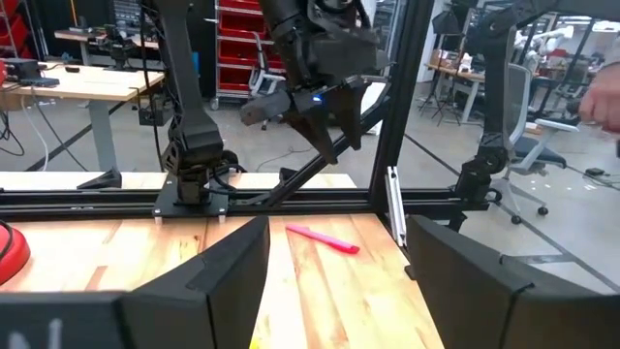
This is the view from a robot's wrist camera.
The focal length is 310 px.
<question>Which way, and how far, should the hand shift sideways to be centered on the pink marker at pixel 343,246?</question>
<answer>4.1 centimetres to the right</answer>
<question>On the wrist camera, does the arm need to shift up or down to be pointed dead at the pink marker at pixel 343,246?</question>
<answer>Down</answer>
